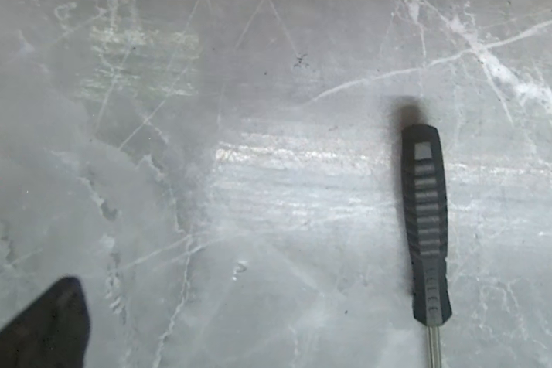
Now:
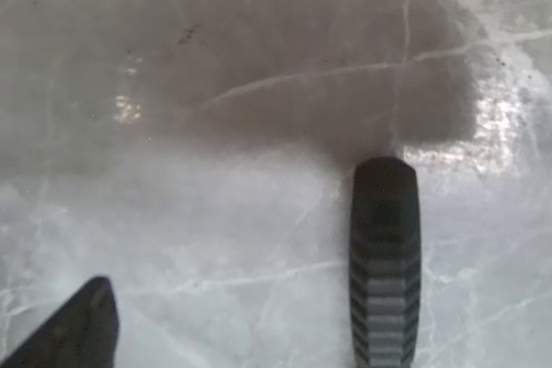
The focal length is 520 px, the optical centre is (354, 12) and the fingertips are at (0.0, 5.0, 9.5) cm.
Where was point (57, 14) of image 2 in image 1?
[226, 55]
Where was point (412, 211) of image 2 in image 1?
[438, 153]
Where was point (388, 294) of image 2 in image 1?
[428, 202]
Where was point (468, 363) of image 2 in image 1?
[484, 269]
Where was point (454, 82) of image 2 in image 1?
[454, 76]
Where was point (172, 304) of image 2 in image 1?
[290, 238]
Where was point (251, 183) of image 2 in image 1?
[338, 151]
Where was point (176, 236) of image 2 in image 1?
[293, 190]
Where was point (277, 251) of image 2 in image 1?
[356, 196]
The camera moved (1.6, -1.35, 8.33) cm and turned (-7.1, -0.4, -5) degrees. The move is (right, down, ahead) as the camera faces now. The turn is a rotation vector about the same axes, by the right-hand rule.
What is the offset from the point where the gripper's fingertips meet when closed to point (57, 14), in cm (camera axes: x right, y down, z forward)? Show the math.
Same point in image 1: (226, 55)
Lens distortion: small
Corrected for the turn = (226, 55) rotated by (7.1, 0.4, 5) degrees = (230, -21)
Shift in x = 230 - 57 = 173 px
Pixels from centre = 230 - 354 = -124 px
Depth = (focal length * move right - pixels from centre * move ahead) / shift = (520 * 1.6 - (-124) * 8.33) / 173 = (832 - (-1032.92)) / 173 = 1864.92 / 173 = 10.8 cm
Right of the camera = (x - centre x) * depth / focal length = (57 - 354) * 10.8 / 520 = -6.2 cm
Down from the camera = (y - centre y) * depth / focal length = (14 - 12) * 10.8 / 520 = 0.0 cm
From the fingertips = (right, down, depth) - fingertips = (-6.2, 0.0, 10.8) - (0.0, 5.0, 9.5) = (-6.2, -5.0, 1.3) cm
Between the fingers? no
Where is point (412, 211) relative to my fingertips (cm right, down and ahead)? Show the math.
Same point in image 1: (438, 153)
Lens distortion: small
Corrected for the turn = (438, 153) rotated by (7.1, 0.4, 5) degrees = (430, 93)
Shift in y = 93 - 211 = -118 px
Pixels from centre = 93 - 12 = 81 px
Depth = (focal length * move down - pixels from centre * move ahead) / shift = (520 * (-1.35) - 81 * 8.33) / (-118) = (-702 - 674.73) / (-118) = -1376.73 / (-118) = 11.7 cm
Right of the camera: about 1.3 cm
Down from the camera: about 4.2 cm
From the fingertips = (right, down, depth) - fingertips = (1.3, 4.2, 11.7) - (0.0, 5.0, 9.5) = (1.3, -0.8, 2.2) cm
Between the fingers? no
